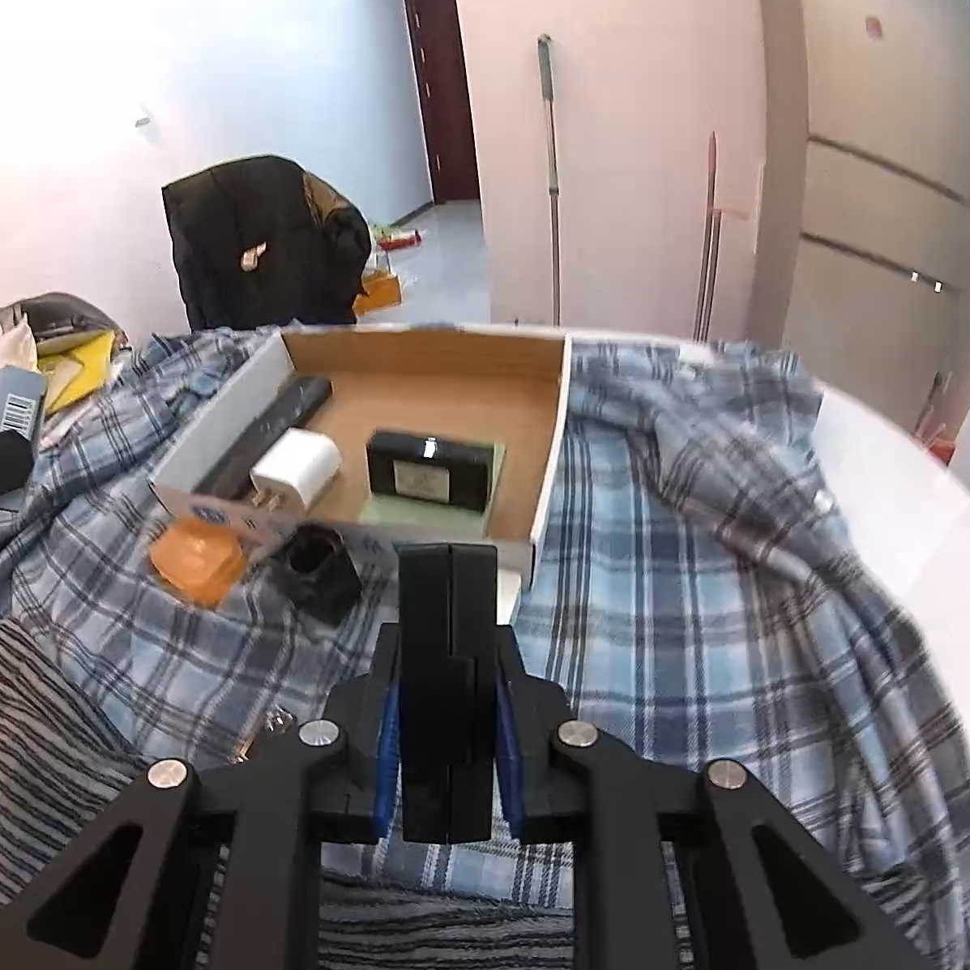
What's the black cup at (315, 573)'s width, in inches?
I'd put it at 1.8 in.
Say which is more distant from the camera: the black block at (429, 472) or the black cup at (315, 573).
That's the black block.
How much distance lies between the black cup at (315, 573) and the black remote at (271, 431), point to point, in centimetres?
Roughly 16.4 cm in a straight line.
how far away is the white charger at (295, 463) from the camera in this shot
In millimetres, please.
Looks like 294 mm.
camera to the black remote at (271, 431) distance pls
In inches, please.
Roughly 13.5 in.
